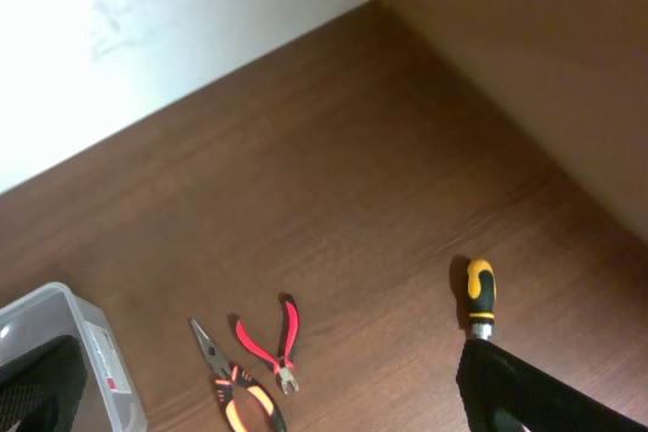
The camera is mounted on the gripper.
Prompt: Is the sticker left or right of the robot hand? Tell me briefly.
Response: From what I can see, left.

Prompt: Quick check: fingertips to the sticker, along the approach axis, how far in centimeters? Tell me briefly.
Response: Around 24.3 centimetres to go.

